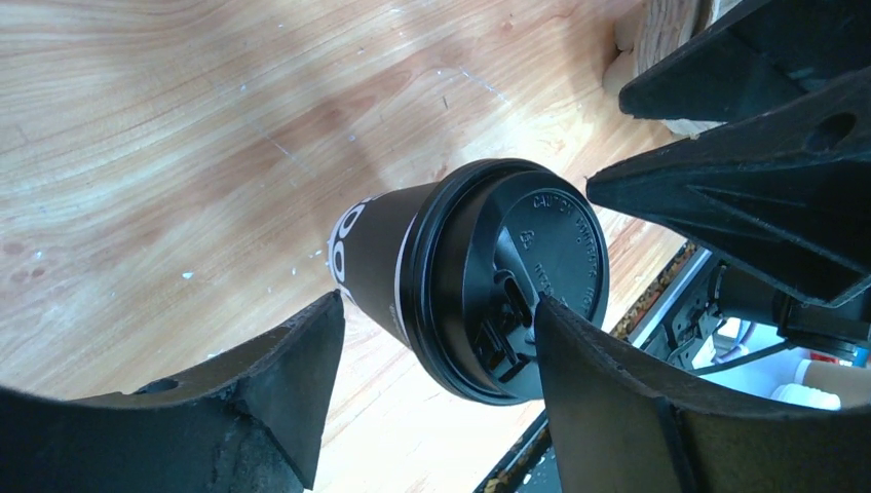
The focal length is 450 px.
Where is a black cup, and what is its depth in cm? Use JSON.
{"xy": [455, 249], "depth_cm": 13.4}
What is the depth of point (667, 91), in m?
0.159
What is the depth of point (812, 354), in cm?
69.8
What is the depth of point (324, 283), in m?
0.236
